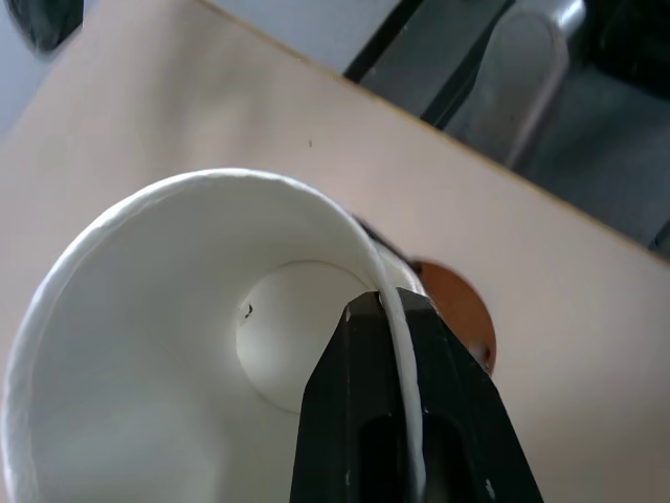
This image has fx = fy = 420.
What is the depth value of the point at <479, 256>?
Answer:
Approx. 9.8 in.
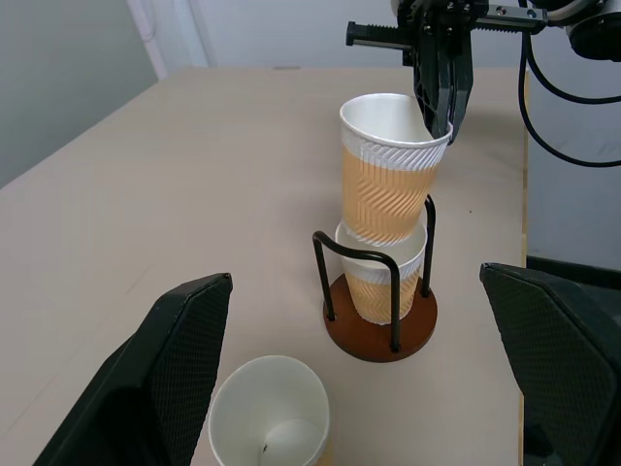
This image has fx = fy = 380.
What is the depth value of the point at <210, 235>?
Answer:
Approx. 17.2 in.
